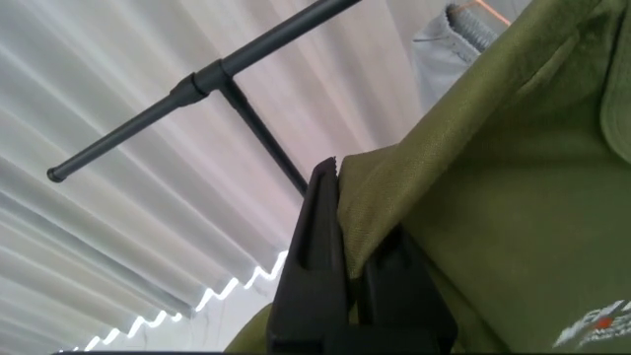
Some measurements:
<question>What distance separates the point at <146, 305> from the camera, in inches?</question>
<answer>71.0 inches</answer>
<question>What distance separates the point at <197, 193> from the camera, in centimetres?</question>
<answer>133.7 centimetres</answer>
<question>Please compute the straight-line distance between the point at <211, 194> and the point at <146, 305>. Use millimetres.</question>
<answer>944 millimetres</answer>
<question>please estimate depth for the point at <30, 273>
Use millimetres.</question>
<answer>1518 millimetres</answer>
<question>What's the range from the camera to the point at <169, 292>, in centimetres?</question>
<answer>175.2 centimetres</answer>
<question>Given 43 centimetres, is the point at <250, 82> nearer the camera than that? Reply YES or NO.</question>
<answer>NO</answer>
